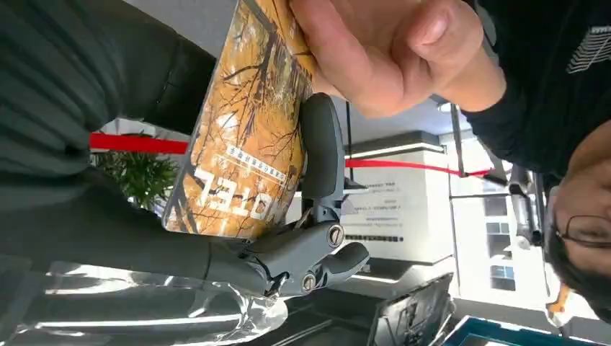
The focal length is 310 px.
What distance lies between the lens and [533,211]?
5.337 feet

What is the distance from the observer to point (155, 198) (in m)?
2.597

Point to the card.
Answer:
(248, 137)

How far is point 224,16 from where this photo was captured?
166.9 cm
